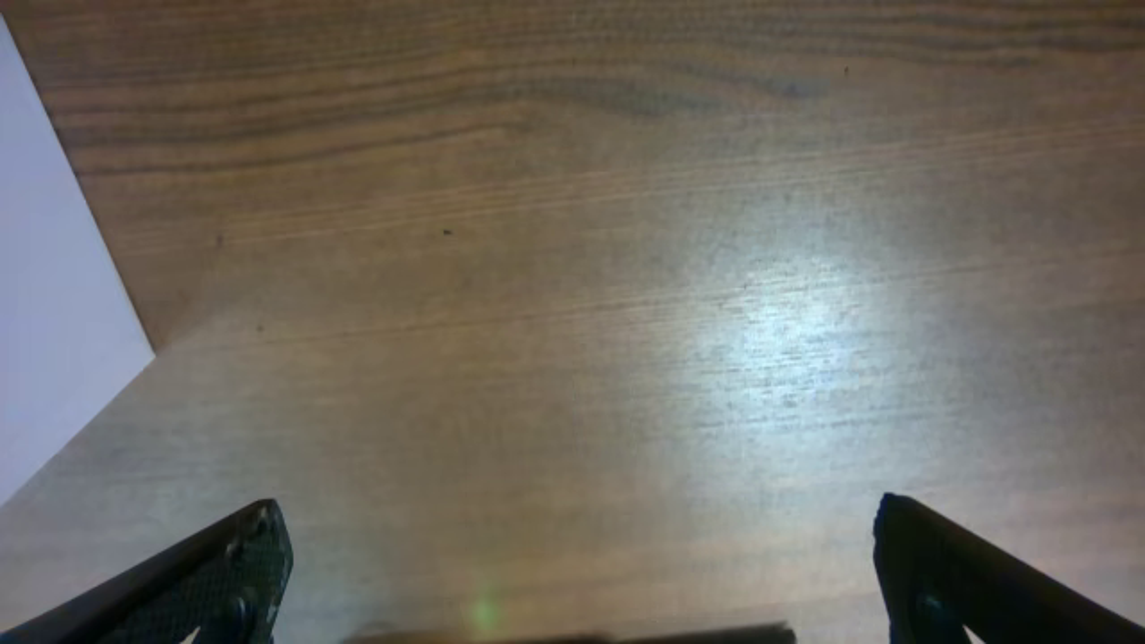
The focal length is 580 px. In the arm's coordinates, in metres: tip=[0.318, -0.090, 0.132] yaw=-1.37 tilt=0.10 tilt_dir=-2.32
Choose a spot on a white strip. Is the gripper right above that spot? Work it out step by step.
White strip: pixel (52, 306)
Going straight down, the gripper lands at: (548, 230)
Error right in the image ≈ -0.164 m
Error up in the image ≈ -0.012 m
Image right, in the arm's axes = (cos(yaw), sin(yaw)) = (cos(-1.37), sin(-1.37)) = (0.199, -0.980)
Image up, in the arm's axes = (-sin(yaw), cos(yaw)) = (0.980, 0.199)
Move = error right × image right + error up × image up = -0.164 × (0.199, -0.980) + (-0.012) × (0.980, 0.199) = (-0.044, 0.158) m
Target = tip + move = (0.318, -0.090) + (-0.044, 0.158) = (0.274, 0.068) m
Distance to move = √((-0.044)² + 0.158²) = 0.164 m
Lined up (within 0.02 m)? 0.164 ≥ 0.02, so no
